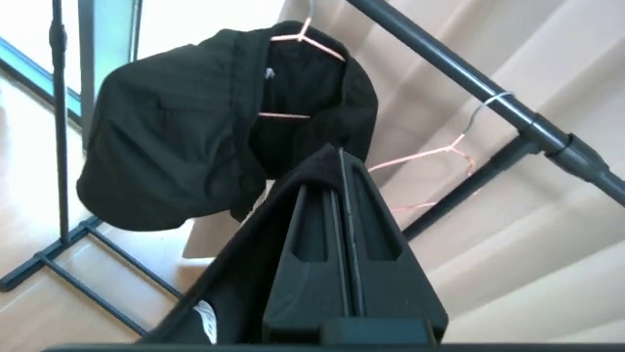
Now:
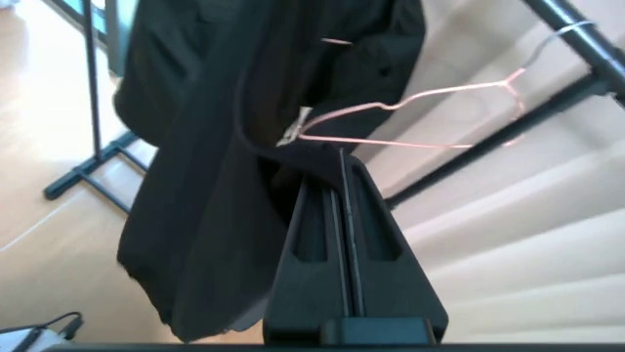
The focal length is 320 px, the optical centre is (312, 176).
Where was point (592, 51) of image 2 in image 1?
[516, 116]
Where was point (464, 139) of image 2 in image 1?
[433, 196]
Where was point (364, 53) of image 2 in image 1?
[322, 125]
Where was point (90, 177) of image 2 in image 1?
[53, 262]
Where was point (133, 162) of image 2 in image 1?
[103, 242]
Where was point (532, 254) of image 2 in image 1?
[517, 308]
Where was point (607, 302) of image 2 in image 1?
out of view
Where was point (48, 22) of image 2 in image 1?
[23, 108]
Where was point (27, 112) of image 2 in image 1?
out of view
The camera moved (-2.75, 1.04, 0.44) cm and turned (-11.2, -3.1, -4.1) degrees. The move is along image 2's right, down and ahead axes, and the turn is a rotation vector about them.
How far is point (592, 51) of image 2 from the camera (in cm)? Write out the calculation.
Match in image 1: (516, 116)
Lens distortion: small
Without the rotation = (516, 116) rotated by (11.2, 3.1, 4.1) degrees = (560, 61)
Disparity in x = 560 − 592 = -32 px
Pixels from centre = 560 − 312 = 248 px
Depth = (focal length × move right − pixels from centre × move ahead) / disparity = (320 × (-2.75) − 248 × 0.44) / (-32) = (-880 − 109.12) / (-32) = -989.12 / (-32) = 30.9 cm
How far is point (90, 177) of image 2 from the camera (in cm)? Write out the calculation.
Match in image 1: (53, 262)
Lens distortion: too large to triangulate
Depth by eye ≈ 112.5 cm
